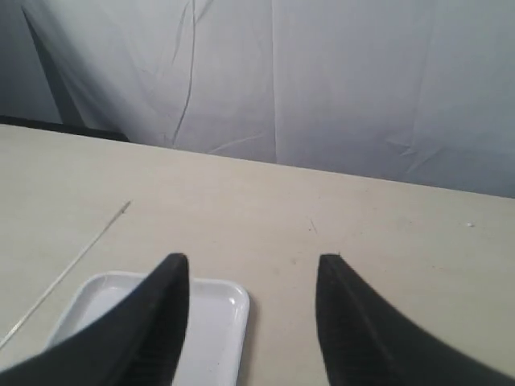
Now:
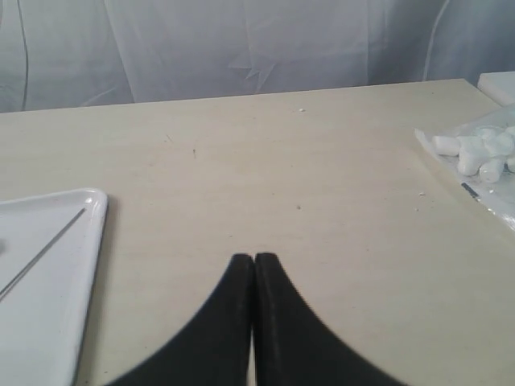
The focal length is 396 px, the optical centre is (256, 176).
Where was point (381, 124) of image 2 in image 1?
out of view
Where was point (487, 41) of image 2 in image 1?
out of view
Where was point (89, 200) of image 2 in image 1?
[232, 301]
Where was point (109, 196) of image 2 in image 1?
[251, 300]
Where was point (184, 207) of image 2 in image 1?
hidden
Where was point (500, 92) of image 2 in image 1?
out of view
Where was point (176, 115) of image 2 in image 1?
[322, 194]
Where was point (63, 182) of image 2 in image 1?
[208, 259]
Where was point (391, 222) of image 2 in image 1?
out of view
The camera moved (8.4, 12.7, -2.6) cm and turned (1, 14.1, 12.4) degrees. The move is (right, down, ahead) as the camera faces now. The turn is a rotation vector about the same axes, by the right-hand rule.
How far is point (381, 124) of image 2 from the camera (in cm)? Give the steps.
Match in image 1: out of view, so can't triangulate
Depth ≈ 55.5 cm
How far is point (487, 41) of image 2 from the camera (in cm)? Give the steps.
Match in image 1: out of view, so can't triangulate
Depth ≈ 70.0 cm
